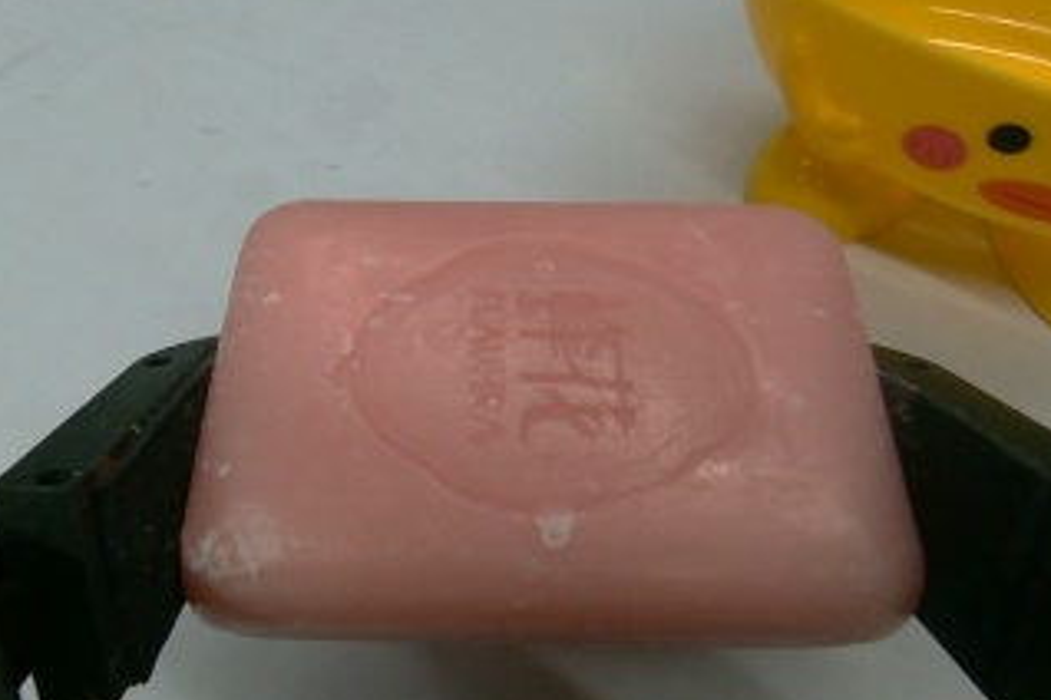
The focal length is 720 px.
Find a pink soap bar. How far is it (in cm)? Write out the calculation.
Pixel: (546, 444)
Edge pixels: (205, 416), (885, 427)
Size in the image = √((885 − 205)² + (427 − 416)²) = 680 px
True size ≈ 7.1 cm
Distance = focal length × true size / size in the image = 720 × 7.1 / 680 = 7.5 cm
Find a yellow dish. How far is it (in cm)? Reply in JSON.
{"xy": [970, 67], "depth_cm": 10.4}
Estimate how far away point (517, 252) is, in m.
0.083
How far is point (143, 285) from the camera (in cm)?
16.4
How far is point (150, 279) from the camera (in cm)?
16.5
